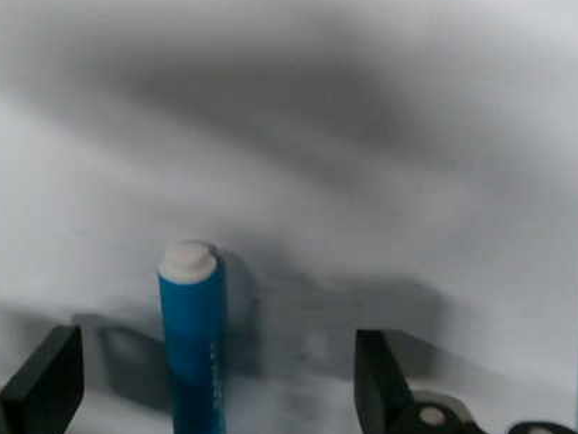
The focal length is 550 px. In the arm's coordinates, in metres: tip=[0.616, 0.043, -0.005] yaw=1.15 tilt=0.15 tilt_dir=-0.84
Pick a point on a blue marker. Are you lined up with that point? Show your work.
Blue marker: pixel (192, 376)
Where the gripper would land: (223, 350)
Error right in the picture ≈ -0.006 m
Error up in the picture ≈ 0.004 m
Picture right, in the arm's axes = (cos(yaw), sin(yaw)) = (cos(1.15), sin(1.15)) = (0.408, 0.913)
Picture up, in the arm's axes = (-sin(yaw), cos(yaw)) = (-0.913, 0.408)
Move = error right × picture right + error up × picture up = -0.006 × (0.408, 0.913) + 0.004 × (-0.913, 0.408) = (-0.006, -0.004) m
Goal = tip + move = (0.616, 0.043) + (-0.006, -0.004) = (0.610, 0.039) m
Distance to move = √((-0.006)² + (-0.004)²) = 0.007 m
Lined up (within 0.02 m)? 0.007 < 0.02, so yes
